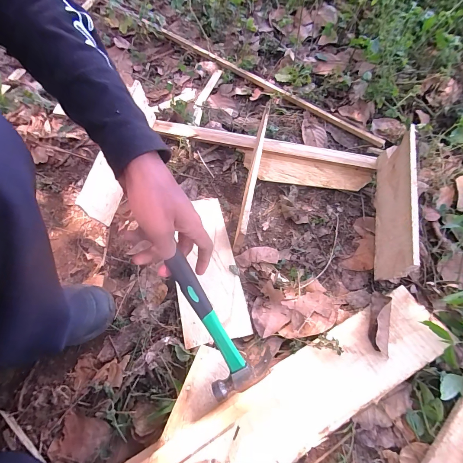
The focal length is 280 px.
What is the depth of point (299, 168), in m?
0.675
